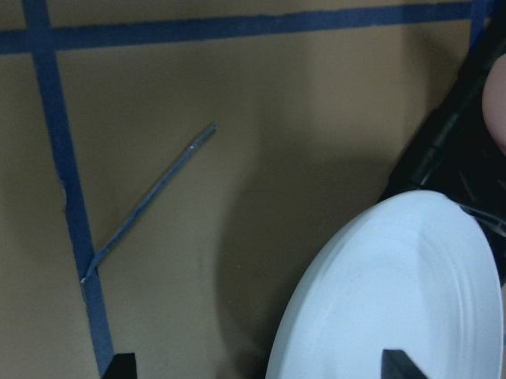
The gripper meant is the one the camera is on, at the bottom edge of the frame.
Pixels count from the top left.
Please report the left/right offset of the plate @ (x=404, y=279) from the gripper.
Approximately 9 cm to the right.

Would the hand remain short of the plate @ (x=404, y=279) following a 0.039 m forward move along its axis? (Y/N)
Y.

